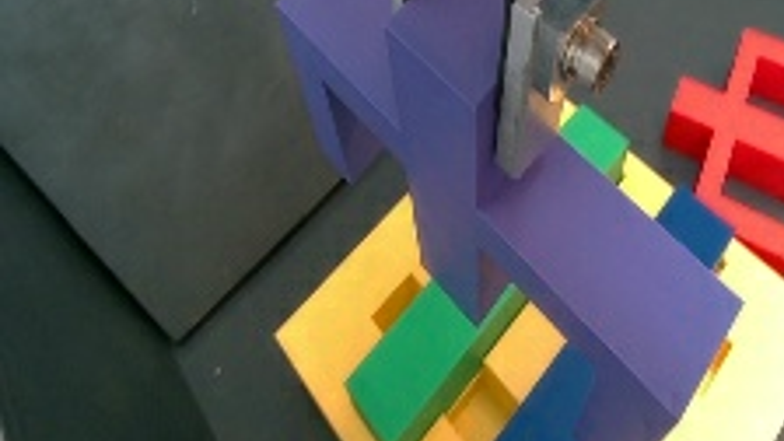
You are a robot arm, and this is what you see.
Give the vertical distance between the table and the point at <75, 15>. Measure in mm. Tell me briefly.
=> Its height is 137mm.
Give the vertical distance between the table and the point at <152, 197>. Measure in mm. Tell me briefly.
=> Its height is 63mm.
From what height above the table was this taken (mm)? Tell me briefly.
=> It's 348mm up.
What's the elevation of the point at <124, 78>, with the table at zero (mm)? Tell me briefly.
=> Its height is 107mm.
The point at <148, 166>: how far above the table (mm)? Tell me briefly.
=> Its height is 74mm.
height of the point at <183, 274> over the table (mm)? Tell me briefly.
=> It's 29mm up.
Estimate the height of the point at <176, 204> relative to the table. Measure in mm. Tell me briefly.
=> It's 54mm up.
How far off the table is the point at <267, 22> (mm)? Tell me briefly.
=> Its height is 89mm.
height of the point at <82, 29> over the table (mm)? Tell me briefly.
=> It's 131mm up.
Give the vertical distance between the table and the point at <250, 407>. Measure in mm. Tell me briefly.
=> Its height is 0mm.
